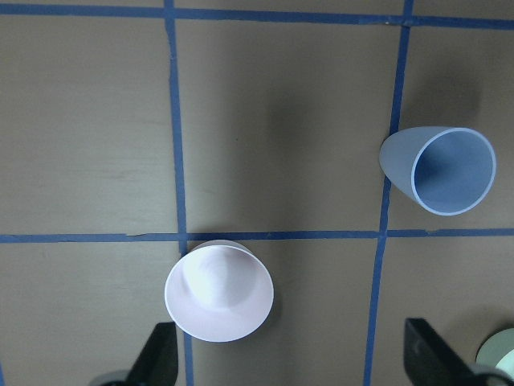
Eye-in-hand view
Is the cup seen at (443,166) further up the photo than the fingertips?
yes
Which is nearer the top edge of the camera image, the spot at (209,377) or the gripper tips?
the gripper tips
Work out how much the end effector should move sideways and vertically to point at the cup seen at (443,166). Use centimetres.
18.0 centimeters right, 6.0 centimeters up
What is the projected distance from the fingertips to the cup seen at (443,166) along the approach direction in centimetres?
24.1 centimeters
